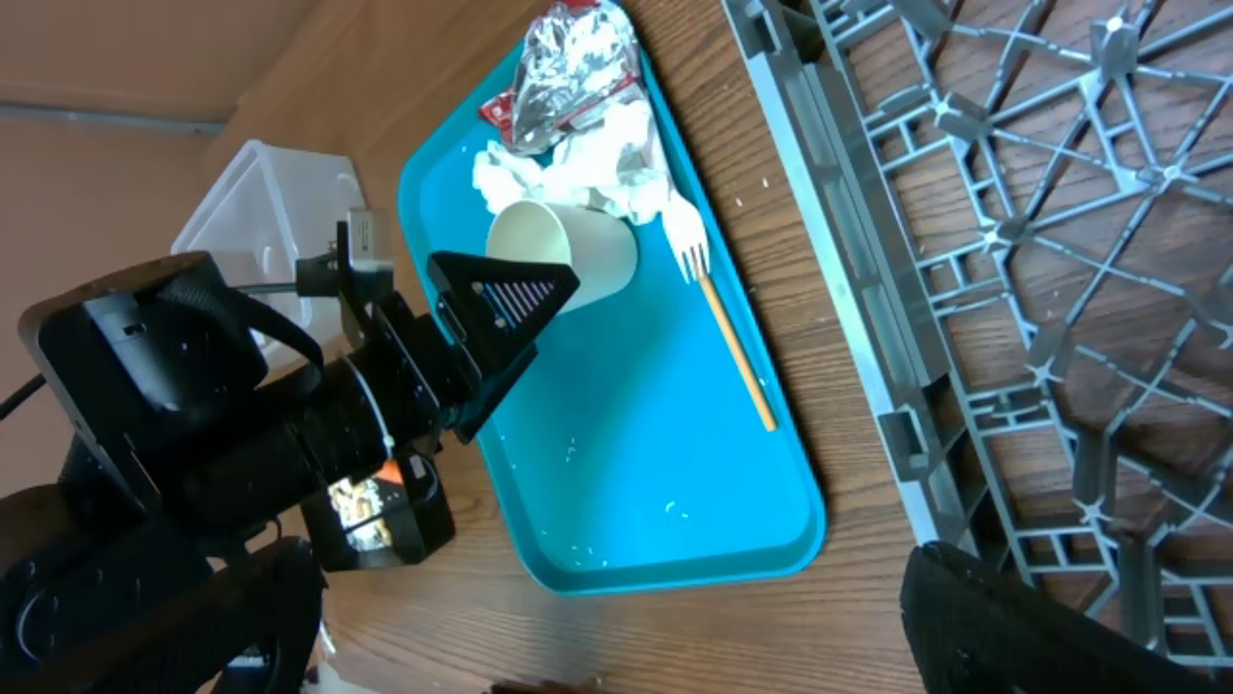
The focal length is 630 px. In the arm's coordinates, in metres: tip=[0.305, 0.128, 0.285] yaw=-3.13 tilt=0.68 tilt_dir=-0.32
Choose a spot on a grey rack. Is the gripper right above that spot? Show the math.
Grey rack: at (900, 355)
Going straight down, the gripper lands at: (956, 318)
Error right in the picture ~ -0.011 m
Error up in the picture ~ -0.009 m
Picture right, in the arm's axes = (cos(yaw), sin(yaw)) = (cos(-3.13), sin(-3.13)) = (-1.000, -0.012)
Picture up, in the arm's axes = (-sin(yaw), cos(yaw)) = (0.012, -1.000)
Move = error right * picture right + error up * picture up = -0.011 * (-1.000, -0.012) + (-0.009) * (0.012, -1.000) = (0.011, 0.009) m
Goal = tip + move = (0.305, 0.128) + (0.011, 0.009) = (0.316, 0.137) m
Distance to move = sqrt(0.011**2 + 0.009**2) = 0.014 m
Lined up (within 0.02 m)? 0.014 < 0.02, so yes
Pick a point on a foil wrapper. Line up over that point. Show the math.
Foil wrapper: at (580, 74)
Going straight down, the gripper lands at: (956, 318)
Error right in the picture ~ -0.229 m
Error up in the picture ~ 0.137 m
Picture right, in the arm's axes = (cos(yaw), sin(yaw)) = (cos(-3.13), sin(-3.13)) = (-1.000, -0.012)
Picture up, in the arm's axes = (-sin(yaw), cos(yaw)) = (0.012, -1.000)
Move = error right * picture right + error up * picture up = -0.229 * (-1.000, -0.012) + 0.137 * (0.012, -1.000) = (0.231, -0.134) m
Goal = tip + move = (0.305, 0.128) + (0.231, -0.134) = (0.536, -0.006) m
Distance to move = sqrt(0.231**2 + (-0.134)**2) = 0.267 m
Lined up to begin with (within 0.02 m)? 0.267 >= 0.02, so no
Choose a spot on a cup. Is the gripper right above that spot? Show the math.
Cup: at (542, 232)
Going straight down, the gripper lands at: (956, 318)
Error right in the picture ~ -0.234 m
Error up in the picture ~ 0.037 m
Picture right, in the arm's axes = (cos(yaw), sin(yaw)) = (cos(-3.13), sin(-3.13)) = (-1.000, -0.012)
Picture up, in the arm's axes = (-sin(yaw), cos(yaw)) = (0.012, -1.000)
Move = error right * picture right + error up * picture up = -0.234 * (-1.000, -0.012) + 0.037 * (0.012, -1.000) = (0.234, -0.034) m
Goal = tip + move = (0.305, 0.128) + (0.234, -0.034) = (0.539, 0.094) m
Distance to move = sqrt(0.234**2 + (-0.034)**2) = 0.236 m
Lined up (within 0.02 m)? 0.236 >= 0.02, so no
